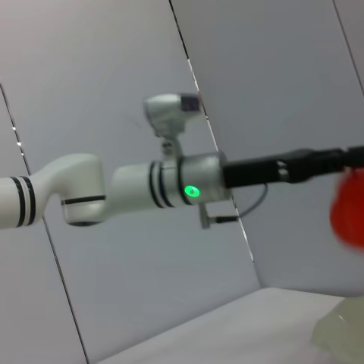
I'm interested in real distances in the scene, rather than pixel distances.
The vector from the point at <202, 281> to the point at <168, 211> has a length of 0.169m.
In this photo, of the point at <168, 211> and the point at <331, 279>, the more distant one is the point at <168, 211>.
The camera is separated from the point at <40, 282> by 0.861m.
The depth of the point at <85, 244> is 0.902m.
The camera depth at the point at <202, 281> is 0.990m.
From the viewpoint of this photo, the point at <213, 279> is 1.000m away.
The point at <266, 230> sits 0.978m from the camera.
